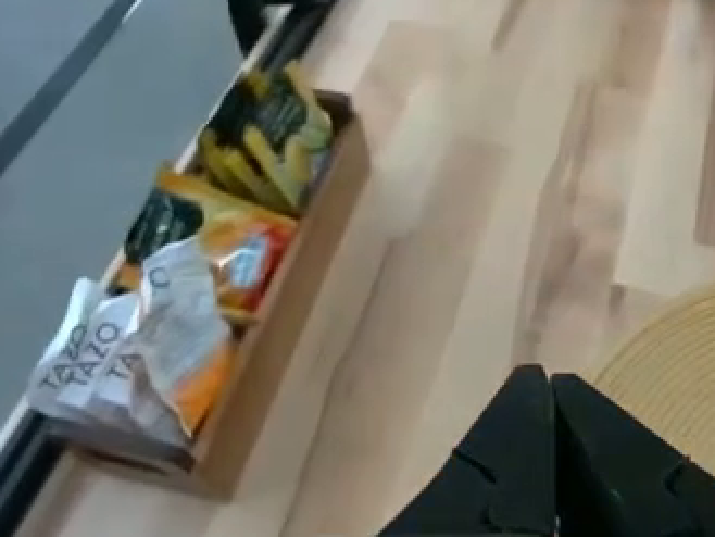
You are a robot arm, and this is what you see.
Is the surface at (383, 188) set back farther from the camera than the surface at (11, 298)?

no

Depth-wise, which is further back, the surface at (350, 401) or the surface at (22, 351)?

Farther: the surface at (22, 351)

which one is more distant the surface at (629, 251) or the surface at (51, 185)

Probably the surface at (51, 185).

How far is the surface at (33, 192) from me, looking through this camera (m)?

The depth is 1.70 meters.

